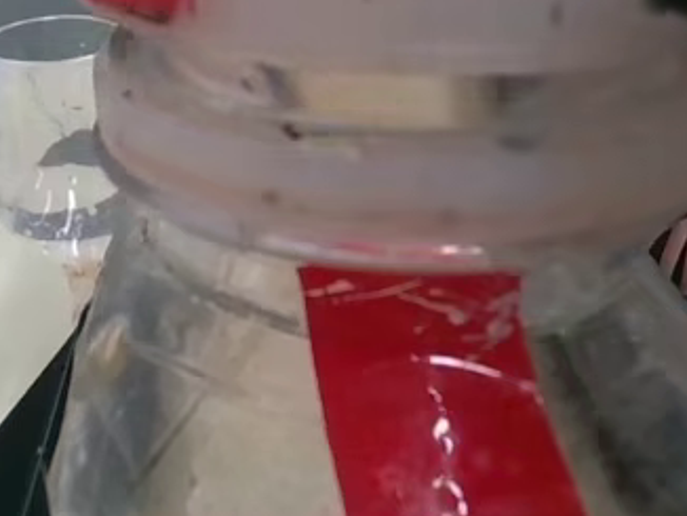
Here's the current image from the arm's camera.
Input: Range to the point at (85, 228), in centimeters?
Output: 32.3
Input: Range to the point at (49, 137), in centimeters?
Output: 29.7
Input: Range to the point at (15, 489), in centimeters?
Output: 6.3
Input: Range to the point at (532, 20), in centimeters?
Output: 5.8
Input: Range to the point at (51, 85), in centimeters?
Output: 28.7
